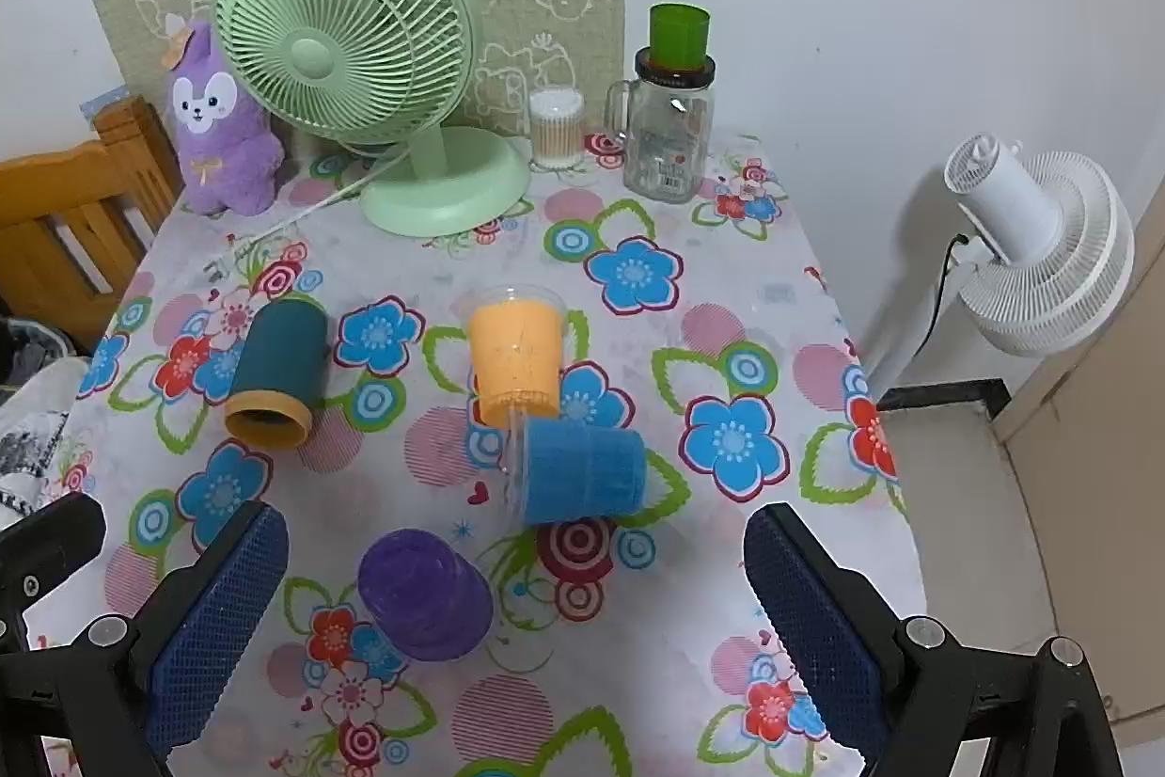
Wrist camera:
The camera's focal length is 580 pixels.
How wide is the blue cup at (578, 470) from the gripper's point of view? The span of the blue cup at (578, 470) from edge to edge is 6 cm.
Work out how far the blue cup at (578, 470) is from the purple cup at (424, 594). Going straight from the blue cup at (578, 470) to the purple cup at (424, 594) covers 11 cm.
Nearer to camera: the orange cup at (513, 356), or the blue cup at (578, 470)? Comparing how far the orange cup at (513, 356) and the blue cup at (578, 470) are from the camera, the nearer is the blue cup.
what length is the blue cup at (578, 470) The estimate for the length of the blue cup at (578, 470) is 8 cm.
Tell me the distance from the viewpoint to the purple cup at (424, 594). From where the picture was taken, the purple cup at (424, 594) is about 26 cm away.
